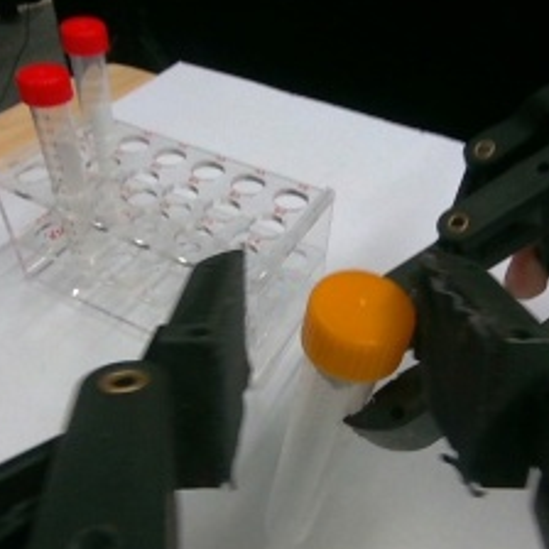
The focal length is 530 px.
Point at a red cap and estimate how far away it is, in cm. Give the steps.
Location: (45, 77)
Opposite edges: (44, 64), (44, 106)
Apparent size = 106 − 64 = 42 px
Actual size ≈ 1.8 cm
Depth = focal length × actual size ÷ apparent size = 530 × 1.8 ÷ 42 = 22.7 cm
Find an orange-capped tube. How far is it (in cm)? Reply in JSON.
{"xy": [359, 322], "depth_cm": 10.0}
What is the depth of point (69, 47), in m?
0.255
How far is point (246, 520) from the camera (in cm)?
21.9
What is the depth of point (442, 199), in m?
0.386
